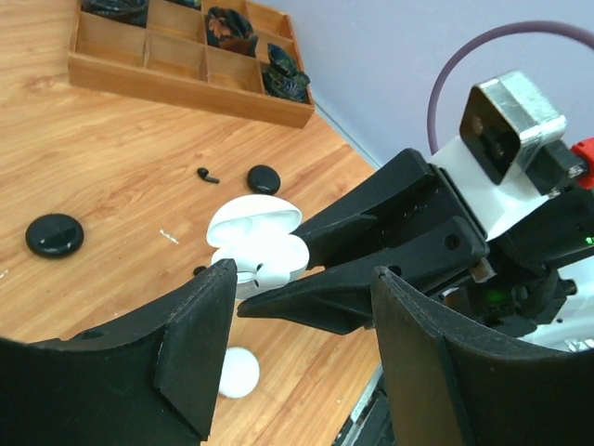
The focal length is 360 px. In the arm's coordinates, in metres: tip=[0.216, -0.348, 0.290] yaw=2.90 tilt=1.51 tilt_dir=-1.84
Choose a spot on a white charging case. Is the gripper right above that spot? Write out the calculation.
White charging case: at (251, 229)
Where the gripper would land: (265, 308)
Gap right in the image ≈ -0.020 m
Gap up in the image ≈ 0.025 m
Image right, in the arm's axes = (cos(yaw), sin(yaw)) = (cos(2.90), sin(2.90)) = (-0.971, 0.239)
Image up, in the arm's axes = (-sin(yaw), cos(yaw)) = (-0.239, -0.971)
Move = gap right × image right + gap up × image up = -0.020 × (-0.971, 0.239) + 0.025 × (-0.239, -0.971) = (0.013, -0.029) m
Goal = tip + move = (0.216, -0.348) + (0.013, -0.029) = (0.229, -0.377) m
Length of the move = √(0.013² + (-0.029)²) = 0.032 m
Lined up (within 0.02 m)? 0.032 ≥ 0.02, so no
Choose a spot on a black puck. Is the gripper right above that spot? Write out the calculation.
Black puck: at (54, 236)
Where the gripper would land: (265, 308)
Gap right in the image ≈ -0.158 m
Gap up in the image ≈ 0.122 m
Image right, in the arm's axes = (cos(yaw), sin(yaw)) = (cos(2.90), sin(2.90)) = (-0.971, 0.239)
Image up, in the arm's axes = (-sin(yaw), cos(yaw)) = (-0.239, -0.971)
Move = gap right × image right + gap up × image up = -0.158 × (-0.971, 0.239) + 0.122 × (-0.239, -0.971) = (0.124, -0.156) m
Goal = tip + move = (0.216, -0.348) + (0.124, -0.156) = (0.340, -0.504) m
Length of the move = √(0.124² + (-0.156)²) = 0.199 m
Lined up (within 0.02 m)? 0.199 ≥ 0.02, so no
